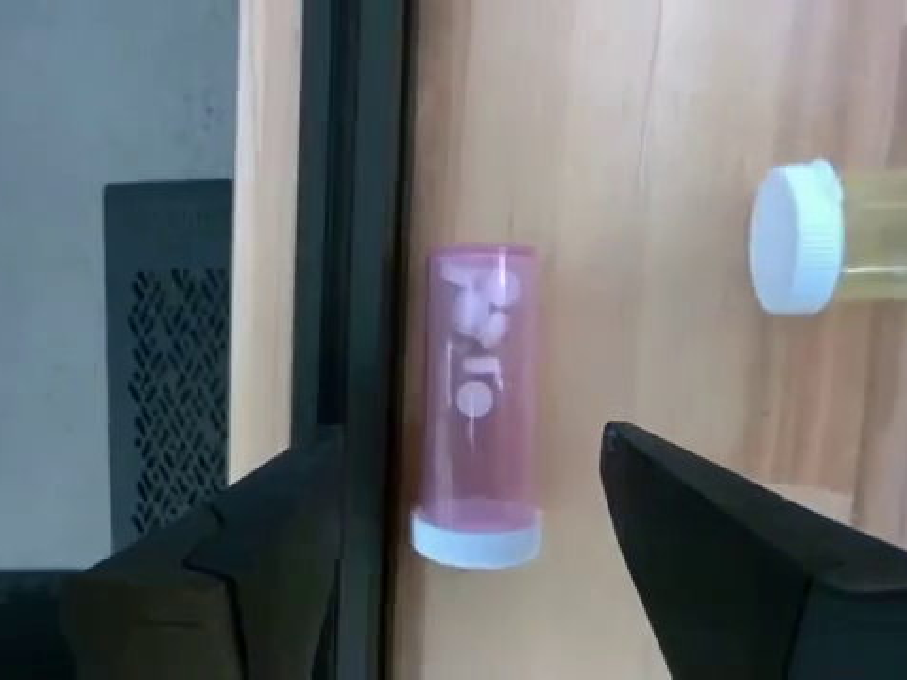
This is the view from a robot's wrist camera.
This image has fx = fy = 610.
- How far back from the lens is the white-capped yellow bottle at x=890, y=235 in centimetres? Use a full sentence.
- Looking through the camera, the white-capped yellow bottle at x=890, y=235 is about 11.8cm away.
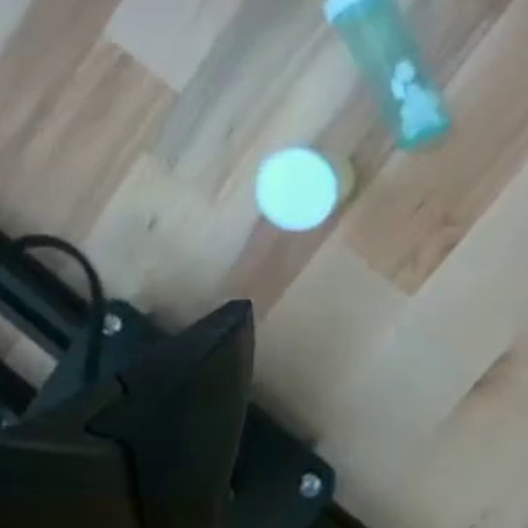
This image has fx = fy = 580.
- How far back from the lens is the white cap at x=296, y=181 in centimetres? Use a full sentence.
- Looking through the camera, the white cap at x=296, y=181 is about 17.9cm away.
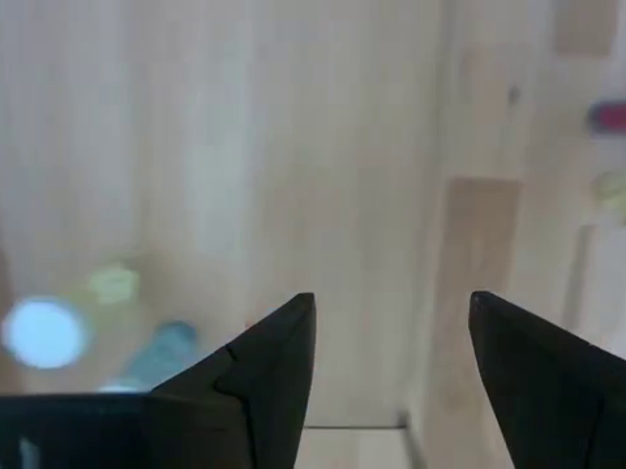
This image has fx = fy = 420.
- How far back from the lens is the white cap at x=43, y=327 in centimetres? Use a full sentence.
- Looking through the camera, the white cap at x=43, y=327 is about 15.2cm away.
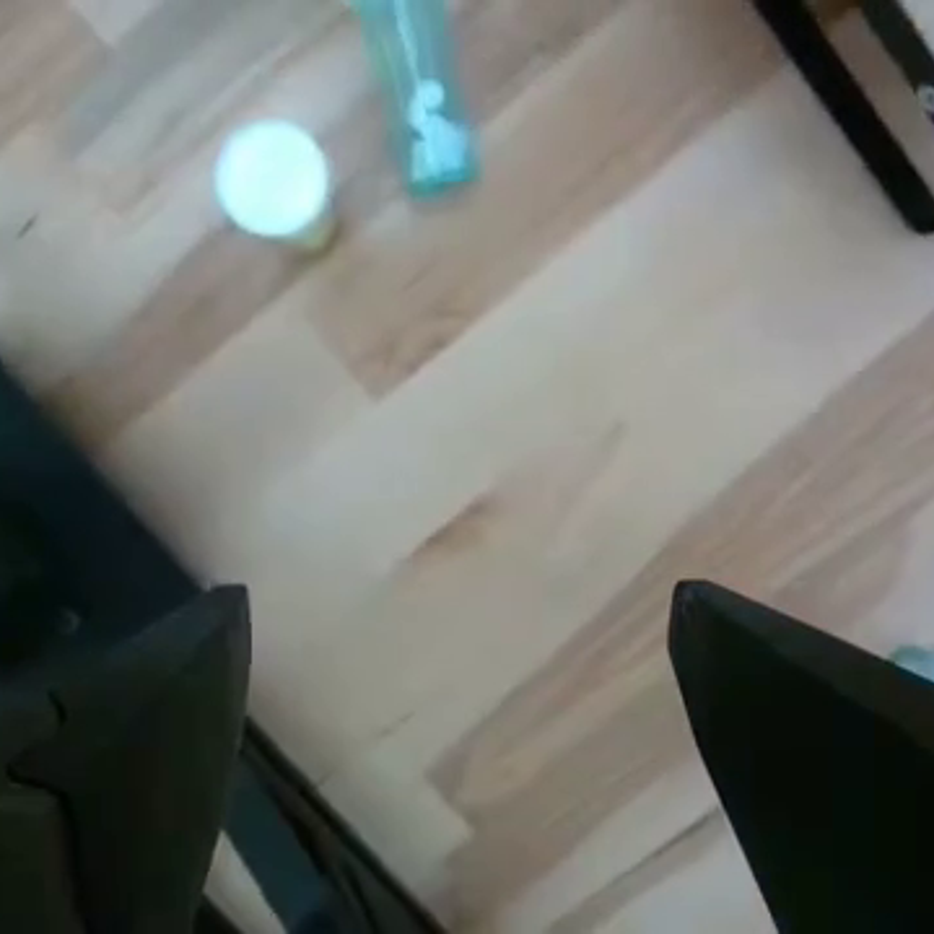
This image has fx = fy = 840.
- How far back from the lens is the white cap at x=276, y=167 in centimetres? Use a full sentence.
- Looking through the camera, the white cap at x=276, y=167 is about 19.3cm away.
